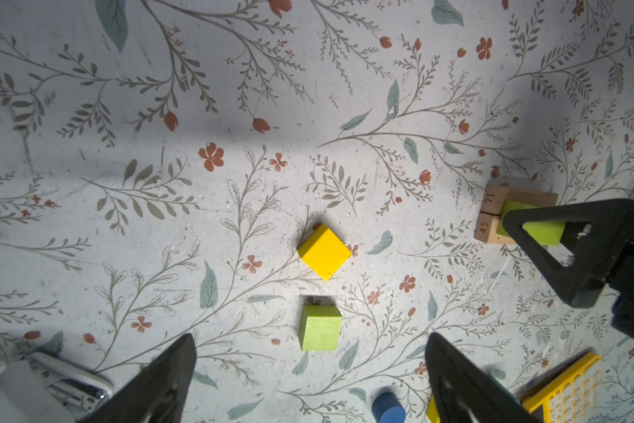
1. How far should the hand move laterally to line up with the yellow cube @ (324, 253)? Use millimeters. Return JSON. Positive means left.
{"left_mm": -13}
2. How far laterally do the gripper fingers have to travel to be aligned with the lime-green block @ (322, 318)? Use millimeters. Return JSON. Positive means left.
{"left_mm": -12}
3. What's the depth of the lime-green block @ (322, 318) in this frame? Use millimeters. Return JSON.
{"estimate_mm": 193}
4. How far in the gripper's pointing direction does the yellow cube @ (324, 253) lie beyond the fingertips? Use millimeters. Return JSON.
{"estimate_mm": 88}
